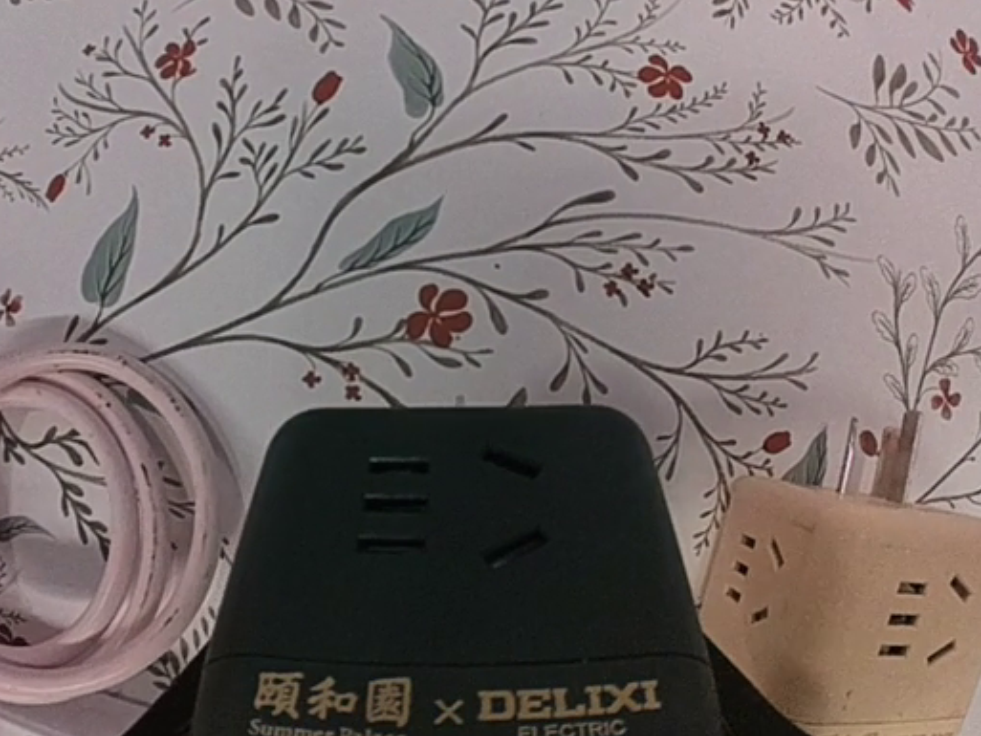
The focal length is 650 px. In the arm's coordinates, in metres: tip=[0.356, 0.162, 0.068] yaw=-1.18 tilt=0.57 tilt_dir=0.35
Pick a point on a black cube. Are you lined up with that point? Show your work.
Black cube: at (465, 597)
Spot straight below the gripper: (450, 558)
Gap right in the image ≈ 0.001 m
Gap up in the image ≈ 0.018 m (measured parallel to the ground, though from here the point appears below the landing spot)
Image right, in the arm's axes = (cos(yaw), sin(yaw)) = (cos(-1.18), sin(-1.18)) = (0.381, -0.925)
Image up, in the arm's axes = (-sin(yaw), cos(yaw)) = (0.925, 0.381)
Move = gap right * image right + gap up * image up = 0.001 * (0.381, -0.925) + 0.018 * (0.925, 0.381) = (0.017, 0.006) m
Goal = tip + move = (0.356, 0.162) + (0.017, 0.006) = (0.373, 0.168) m
Distance to move = sqrt(0.017^2 + 0.006^2) = 0.018 m
Lined up (within 0.02 m)? 0.018 < 0.02, so yes
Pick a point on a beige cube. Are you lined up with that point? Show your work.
Beige cube: at (848, 616)
Spot straight below the gripper: (450, 558)
Gap right in the image ≈ 0.073 m
Gap up in the image ≈ -0.005 m
Image right, in the arm's axes = (cos(yaw), sin(yaw)) = (cos(-1.18), sin(-1.18)) = (0.381, -0.925)
Image up, in the arm's axes = (-sin(yaw), cos(yaw)) = (0.925, 0.381)
Move = gap right * image right + gap up * image up = 0.073 * (0.381, -0.925) + (-0.005) * (0.925, 0.381) = (0.023, -0.069) m
Goal = tip + move = (0.356, 0.162) + (0.023, -0.069) = (0.379, 0.093) m
Distance to move = sqrt(0.023^2 + (-0.069)^2) = 0.073 m
Lined up (within 0.02 m)? 0.073 >= 0.02, so no
